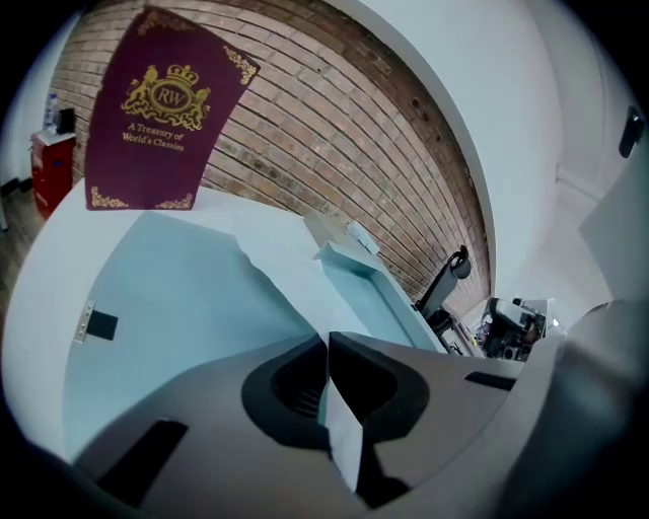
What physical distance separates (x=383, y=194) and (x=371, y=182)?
8.0 centimetres

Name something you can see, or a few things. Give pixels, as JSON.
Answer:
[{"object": "thin sheet", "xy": [345, 436]}]

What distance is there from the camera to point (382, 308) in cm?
33.5

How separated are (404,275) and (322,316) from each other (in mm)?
944

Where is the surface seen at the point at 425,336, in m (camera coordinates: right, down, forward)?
(0.213, 0.167, 0.276)

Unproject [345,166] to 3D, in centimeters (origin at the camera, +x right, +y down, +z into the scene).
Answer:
(7.2, -35.0, 52.7)

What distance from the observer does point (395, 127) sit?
0.45 metres

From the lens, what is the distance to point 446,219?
759 millimetres

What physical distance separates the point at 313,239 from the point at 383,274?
19.9 centimetres

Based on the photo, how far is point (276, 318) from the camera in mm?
164

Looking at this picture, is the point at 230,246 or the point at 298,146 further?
the point at 298,146

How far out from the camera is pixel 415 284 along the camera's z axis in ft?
3.56

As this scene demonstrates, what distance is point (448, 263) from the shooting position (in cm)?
69.3

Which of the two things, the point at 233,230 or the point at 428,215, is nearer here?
the point at 233,230

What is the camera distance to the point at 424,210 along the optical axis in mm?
700

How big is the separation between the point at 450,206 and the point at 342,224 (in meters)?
0.71

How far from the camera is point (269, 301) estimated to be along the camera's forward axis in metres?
0.17

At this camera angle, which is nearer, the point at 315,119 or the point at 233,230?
the point at 233,230
